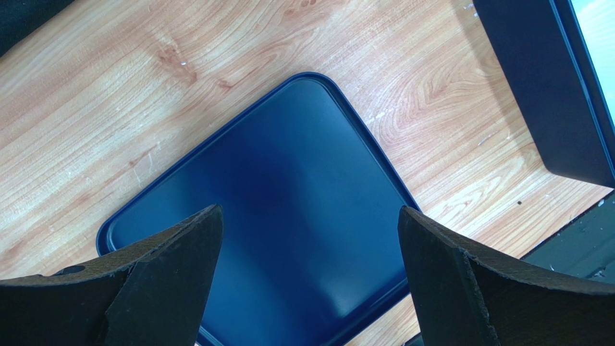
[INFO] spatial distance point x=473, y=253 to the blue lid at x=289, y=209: 147mm
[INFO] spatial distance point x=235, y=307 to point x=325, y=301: 69mm
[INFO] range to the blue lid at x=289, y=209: 222mm
